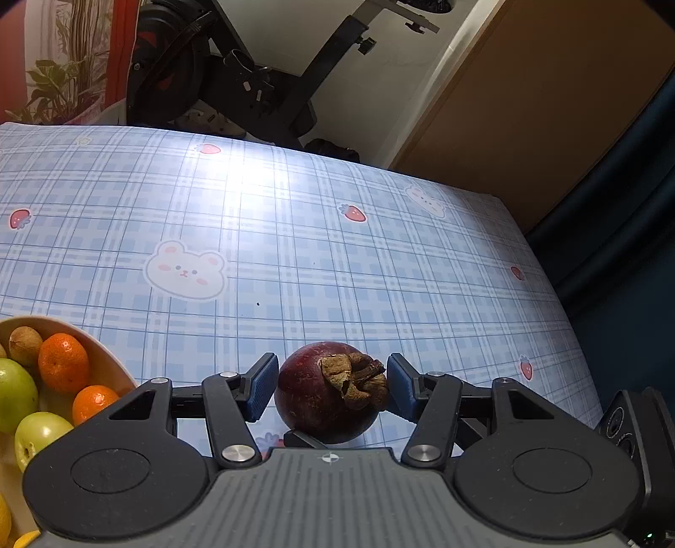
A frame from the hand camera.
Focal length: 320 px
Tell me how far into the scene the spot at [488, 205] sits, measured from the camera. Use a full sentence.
The distance from the camera to the spot at [488, 205] is 49.0 cm.
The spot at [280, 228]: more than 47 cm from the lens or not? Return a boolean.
false
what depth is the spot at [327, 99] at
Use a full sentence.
From the look of it, the spot at [327, 99] is 102.9 cm from the camera.
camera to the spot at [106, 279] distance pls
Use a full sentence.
The camera depth at the spot at [106, 279] is 19.2 cm.
